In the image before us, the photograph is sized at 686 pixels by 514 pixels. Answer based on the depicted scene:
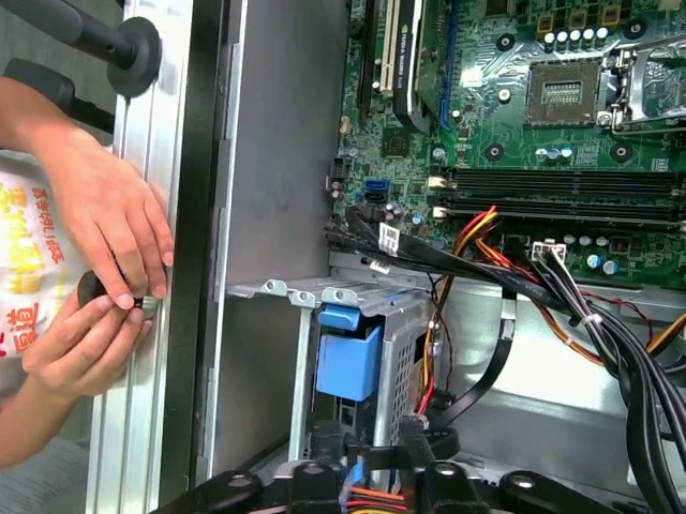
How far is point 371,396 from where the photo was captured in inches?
7.71

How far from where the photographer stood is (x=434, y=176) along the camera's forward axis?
289 mm

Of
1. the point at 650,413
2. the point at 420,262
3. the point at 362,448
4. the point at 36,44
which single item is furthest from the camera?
the point at 36,44

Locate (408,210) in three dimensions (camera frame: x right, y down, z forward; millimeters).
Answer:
(50, -38, 315)

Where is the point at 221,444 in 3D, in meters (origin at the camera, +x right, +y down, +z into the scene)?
(-0.068, 0.104, 0.239)

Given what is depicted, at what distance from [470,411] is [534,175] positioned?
6.91 inches

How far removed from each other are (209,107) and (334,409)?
0.15 meters

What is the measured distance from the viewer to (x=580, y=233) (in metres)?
0.27

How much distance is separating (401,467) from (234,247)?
0.15 metres

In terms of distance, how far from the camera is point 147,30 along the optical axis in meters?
0.44

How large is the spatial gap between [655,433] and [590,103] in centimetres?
19.6

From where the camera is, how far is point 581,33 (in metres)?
0.27

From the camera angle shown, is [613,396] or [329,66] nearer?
[613,396]

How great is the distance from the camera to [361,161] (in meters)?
0.33

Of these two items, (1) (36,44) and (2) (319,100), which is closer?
(2) (319,100)

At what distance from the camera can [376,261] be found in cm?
26.8

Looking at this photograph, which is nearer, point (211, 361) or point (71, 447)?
point (211, 361)

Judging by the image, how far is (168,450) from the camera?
0.678 feet

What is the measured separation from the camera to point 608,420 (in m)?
0.28

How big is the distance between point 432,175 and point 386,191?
0.04m

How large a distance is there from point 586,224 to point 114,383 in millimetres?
484

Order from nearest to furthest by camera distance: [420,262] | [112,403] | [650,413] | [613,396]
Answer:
[650,413] → [420,262] → [613,396] → [112,403]

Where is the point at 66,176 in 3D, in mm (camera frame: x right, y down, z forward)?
(-269, -84, 413)
